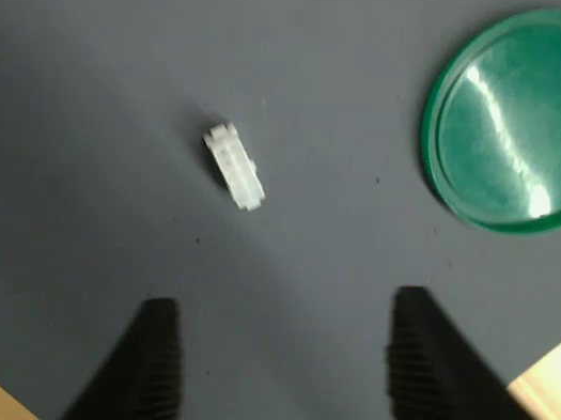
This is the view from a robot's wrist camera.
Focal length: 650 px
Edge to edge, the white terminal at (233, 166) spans 1.1 cm.
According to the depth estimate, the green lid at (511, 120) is 25.0 cm from the camera.
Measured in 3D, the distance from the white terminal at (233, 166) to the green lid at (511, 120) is 11.1 cm.
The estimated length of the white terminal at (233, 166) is 3.3 cm.
